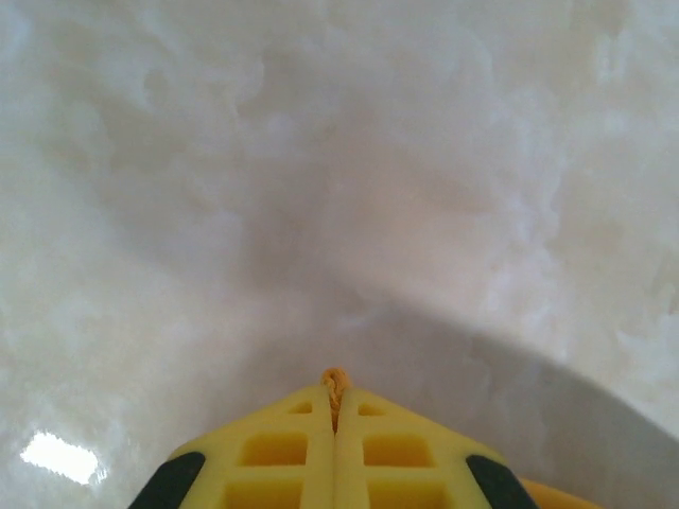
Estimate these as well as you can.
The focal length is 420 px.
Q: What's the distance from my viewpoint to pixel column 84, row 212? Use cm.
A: Approx. 10.9 cm
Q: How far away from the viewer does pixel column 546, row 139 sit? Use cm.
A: Approx. 13.3 cm
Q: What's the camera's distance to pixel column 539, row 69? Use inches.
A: Approx. 5.1 in
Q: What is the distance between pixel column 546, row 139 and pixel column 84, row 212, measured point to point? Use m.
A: Approx. 0.139 m
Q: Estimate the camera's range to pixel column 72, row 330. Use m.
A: Approx. 0.112 m
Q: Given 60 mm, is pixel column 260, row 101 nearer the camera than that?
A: No
